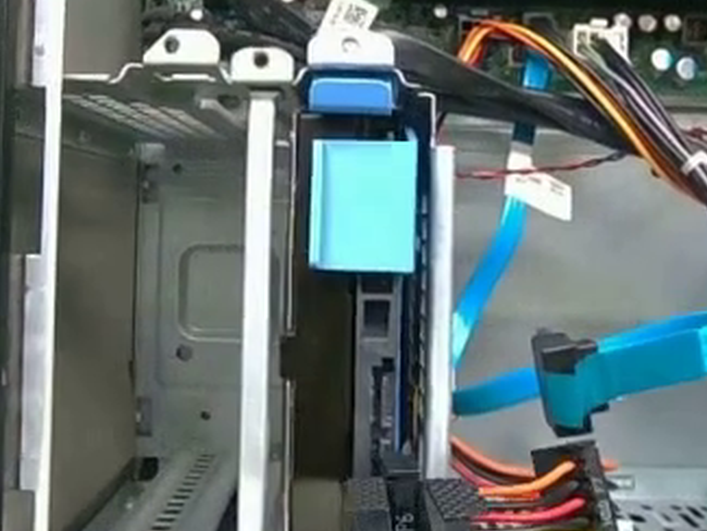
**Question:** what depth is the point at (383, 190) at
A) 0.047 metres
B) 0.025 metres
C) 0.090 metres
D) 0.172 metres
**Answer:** D

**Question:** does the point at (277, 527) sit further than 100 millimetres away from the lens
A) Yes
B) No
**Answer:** A

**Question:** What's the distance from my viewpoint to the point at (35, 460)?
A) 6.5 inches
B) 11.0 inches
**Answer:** A

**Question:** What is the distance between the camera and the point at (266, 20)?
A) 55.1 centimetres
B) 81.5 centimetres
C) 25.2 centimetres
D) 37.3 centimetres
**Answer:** C

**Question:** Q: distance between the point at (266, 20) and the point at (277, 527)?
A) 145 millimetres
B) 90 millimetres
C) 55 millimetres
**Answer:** A

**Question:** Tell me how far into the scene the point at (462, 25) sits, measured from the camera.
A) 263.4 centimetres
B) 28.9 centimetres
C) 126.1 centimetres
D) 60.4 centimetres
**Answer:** B

